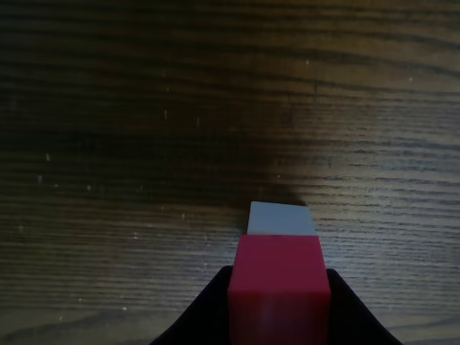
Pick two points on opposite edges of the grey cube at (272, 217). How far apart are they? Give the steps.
Physical size ≈ 2.6 cm
Edge pixels: (248, 217), (312, 219)
Size in pixels = √((312 - 248)² + (219 - 217)²) = 64 px
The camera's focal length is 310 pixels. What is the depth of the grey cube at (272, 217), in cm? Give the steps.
Depth = focal length × physical size / size in pixels = 310 × 2.6 / 64 = 12.6 cm
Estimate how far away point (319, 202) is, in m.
0.139
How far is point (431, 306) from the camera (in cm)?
15.8
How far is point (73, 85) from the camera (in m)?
0.121
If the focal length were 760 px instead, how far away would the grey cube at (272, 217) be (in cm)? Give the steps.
Depth = focal length × physical size / size in pixels = 760 × 2.6 / 64 = 30.9 cm
